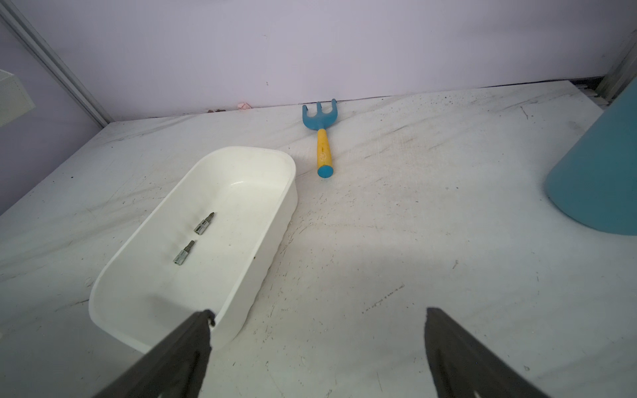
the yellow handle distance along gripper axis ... 11.3 inches
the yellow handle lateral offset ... Right 0.5 inches
